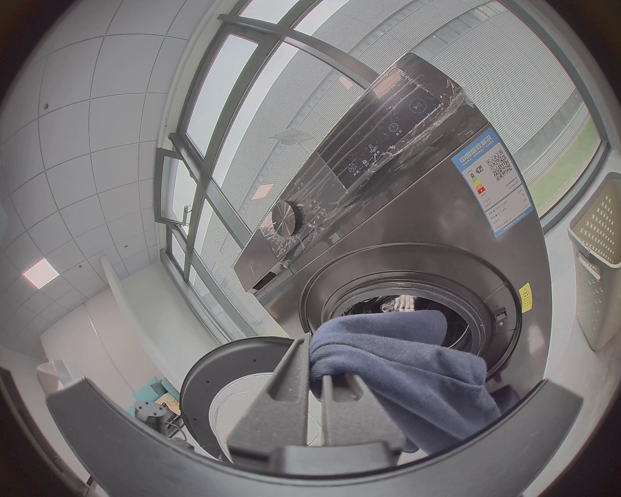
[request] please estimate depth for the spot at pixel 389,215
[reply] I'd say 0.198 meters.
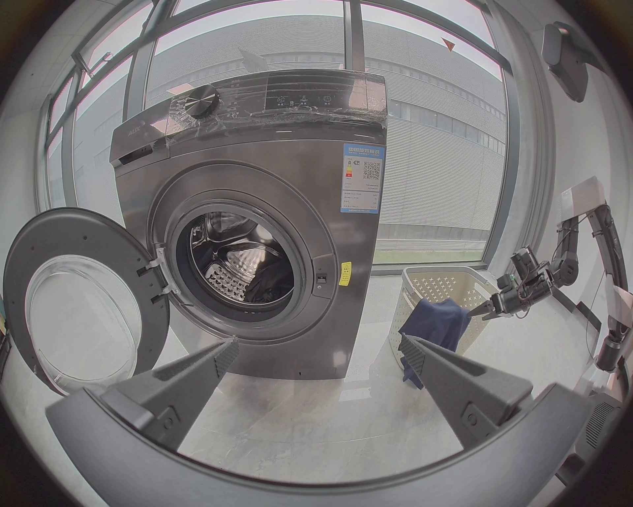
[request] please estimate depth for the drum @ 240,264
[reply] I'd say 0.652 meters.
